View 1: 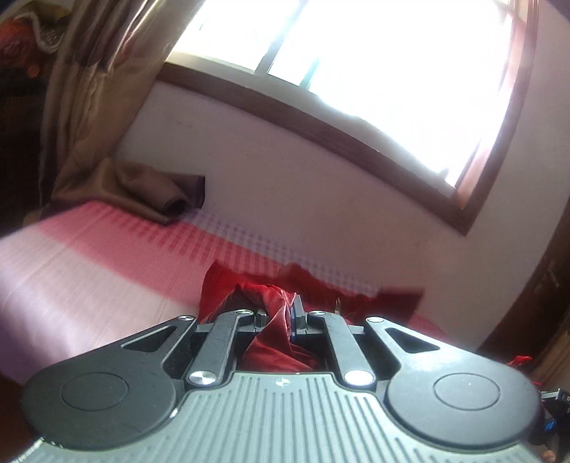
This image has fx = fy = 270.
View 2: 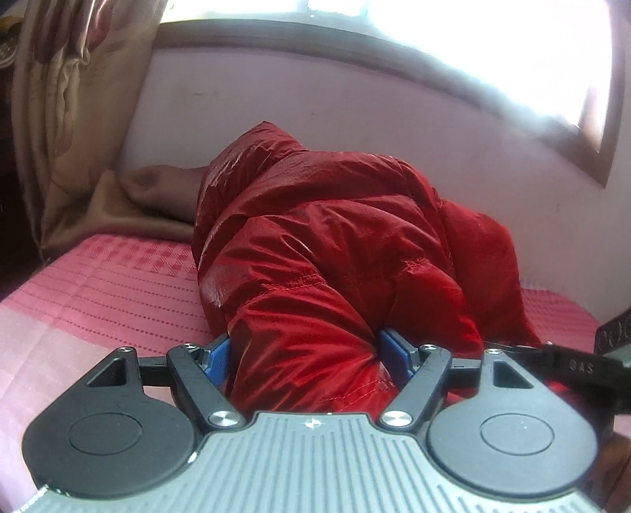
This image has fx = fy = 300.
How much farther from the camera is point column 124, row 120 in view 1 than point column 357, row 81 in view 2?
207 millimeters
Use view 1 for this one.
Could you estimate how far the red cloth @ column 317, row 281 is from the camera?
574 millimeters
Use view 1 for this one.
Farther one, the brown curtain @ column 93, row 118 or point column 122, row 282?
The brown curtain @ column 93, row 118
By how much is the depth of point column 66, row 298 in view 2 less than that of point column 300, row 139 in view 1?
422 millimeters
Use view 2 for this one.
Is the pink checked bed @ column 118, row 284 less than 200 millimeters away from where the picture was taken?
No
